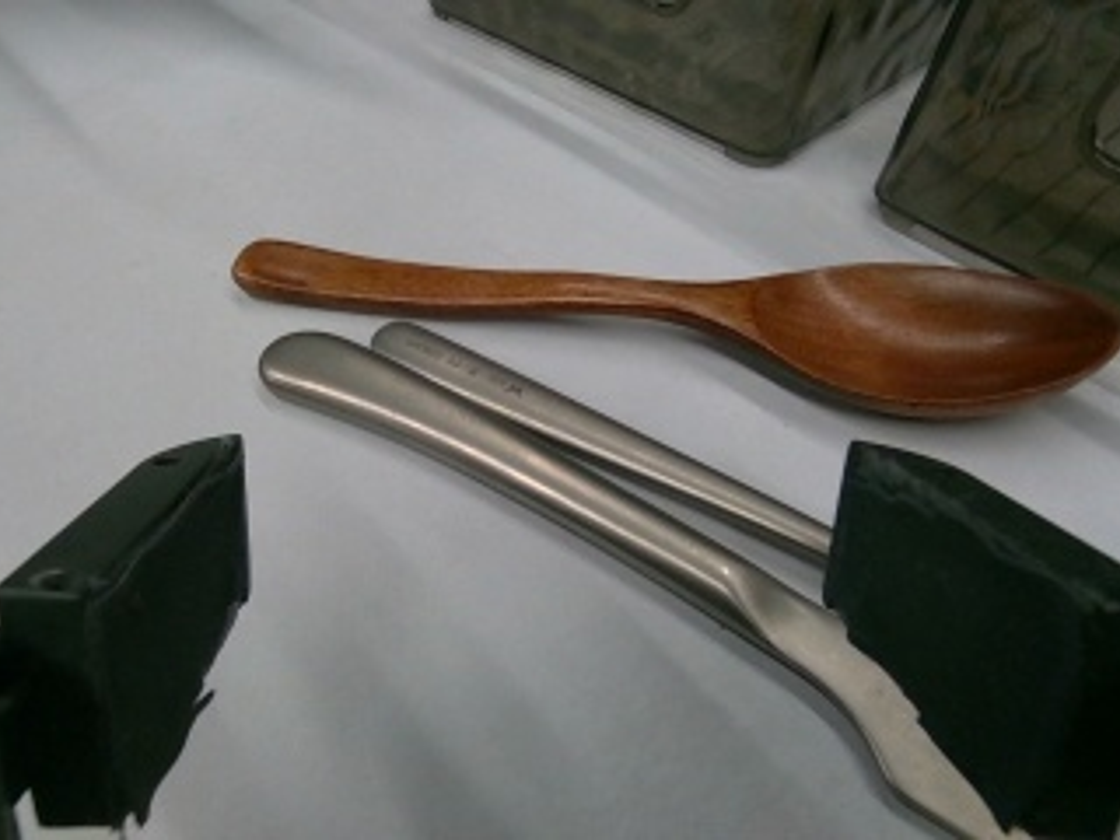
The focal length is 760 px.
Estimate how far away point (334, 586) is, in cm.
13.5
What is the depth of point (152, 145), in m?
0.230
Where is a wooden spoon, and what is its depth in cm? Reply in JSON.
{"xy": [701, 306], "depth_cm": 16.0}
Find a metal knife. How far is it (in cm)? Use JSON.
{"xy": [509, 435], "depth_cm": 14.8}
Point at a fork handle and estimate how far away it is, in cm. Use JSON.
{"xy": [596, 418], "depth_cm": 15.1}
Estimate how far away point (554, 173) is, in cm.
20.9
